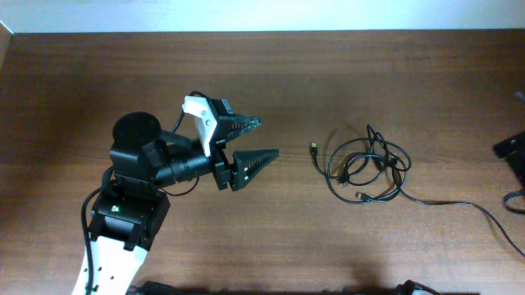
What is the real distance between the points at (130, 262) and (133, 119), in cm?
17.6
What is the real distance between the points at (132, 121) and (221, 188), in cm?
16.1
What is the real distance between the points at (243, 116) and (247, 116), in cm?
0.7
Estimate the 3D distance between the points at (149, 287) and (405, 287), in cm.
48.2
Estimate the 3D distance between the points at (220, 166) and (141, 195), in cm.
11.6
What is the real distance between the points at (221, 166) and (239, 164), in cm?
2.6
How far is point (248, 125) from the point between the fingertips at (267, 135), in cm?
4.1
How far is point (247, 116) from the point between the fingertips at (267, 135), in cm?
4.5
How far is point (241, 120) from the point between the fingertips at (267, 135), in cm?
4.8
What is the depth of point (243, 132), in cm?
61.0
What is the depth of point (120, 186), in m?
0.508
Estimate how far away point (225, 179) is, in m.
0.559
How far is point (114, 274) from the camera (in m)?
0.444
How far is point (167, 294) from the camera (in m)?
0.690
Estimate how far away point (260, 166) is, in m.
0.557
